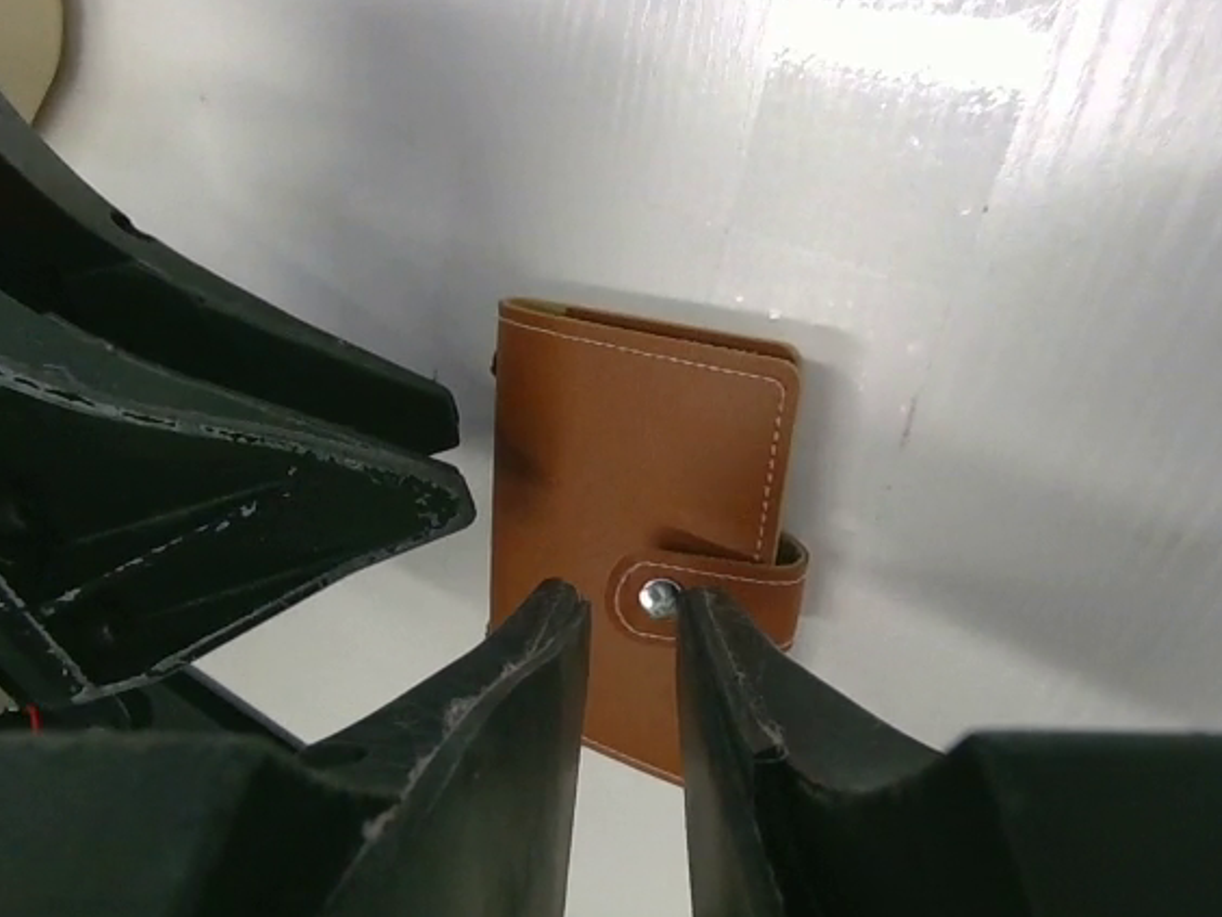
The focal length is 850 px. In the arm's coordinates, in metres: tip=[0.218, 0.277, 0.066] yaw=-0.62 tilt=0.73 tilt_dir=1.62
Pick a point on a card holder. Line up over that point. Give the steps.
Card holder: pixel (642, 430)
Where the gripper would land: (729, 524)
Offset right in the picture ≈ -0.021 m
Offset up in the picture ≈ 0.018 m
Picture right, in the arm's axes = (cos(yaw), sin(yaw)) = (cos(-0.62), sin(-0.62)) = (0.814, -0.581)
Picture up, in the arm's axes = (-sin(yaw), cos(yaw)) = (0.581, 0.814)
Move = offset right * picture right + offset up * picture up = -0.021 * (0.814, -0.581) + 0.018 * (0.581, 0.814) = (-0.007, 0.027) m
Goal = tip + move = (0.218, 0.277) + (-0.007, 0.027) = (0.211, 0.304) m
Length of the move = sqrt((-0.007)^2 + 0.027^2) = 0.028 m
Already lined up (within 0.02 m)? 0.028 >= 0.02, so no
